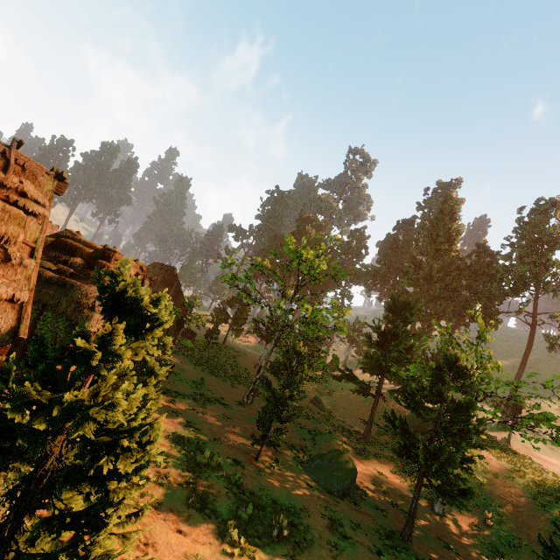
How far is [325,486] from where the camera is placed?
1419 cm

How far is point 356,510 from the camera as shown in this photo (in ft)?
43.9

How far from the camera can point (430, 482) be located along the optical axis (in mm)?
12742

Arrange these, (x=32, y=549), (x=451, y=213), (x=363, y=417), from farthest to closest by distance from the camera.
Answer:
(x=451, y=213) → (x=363, y=417) → (x=32, y=549)

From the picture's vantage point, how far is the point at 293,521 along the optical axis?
1051cm

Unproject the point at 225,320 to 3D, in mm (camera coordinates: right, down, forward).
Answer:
(-7904, 5881, 40469)

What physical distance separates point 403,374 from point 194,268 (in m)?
66.7

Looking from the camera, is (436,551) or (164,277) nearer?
(436,551)

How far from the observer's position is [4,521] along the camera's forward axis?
349 cm

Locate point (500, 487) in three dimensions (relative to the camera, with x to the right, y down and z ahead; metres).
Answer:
(14.97, 14.08, 18.97)

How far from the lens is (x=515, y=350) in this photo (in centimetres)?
6931

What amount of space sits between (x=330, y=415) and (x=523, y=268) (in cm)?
2714

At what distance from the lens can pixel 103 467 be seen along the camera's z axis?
3.61 metres

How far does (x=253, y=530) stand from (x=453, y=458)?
8.21m

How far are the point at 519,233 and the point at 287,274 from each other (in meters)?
37.1

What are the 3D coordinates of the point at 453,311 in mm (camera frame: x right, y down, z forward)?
(27061, 4840, 43625)

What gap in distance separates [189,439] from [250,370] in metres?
19.9

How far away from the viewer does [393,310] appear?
1109 inches

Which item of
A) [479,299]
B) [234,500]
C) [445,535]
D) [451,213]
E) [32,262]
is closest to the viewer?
[32,262]

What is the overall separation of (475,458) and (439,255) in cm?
3798

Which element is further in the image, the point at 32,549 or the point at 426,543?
the point at 426,543

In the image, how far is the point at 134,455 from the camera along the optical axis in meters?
3.97

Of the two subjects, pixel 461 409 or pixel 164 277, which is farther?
pixel 164 277
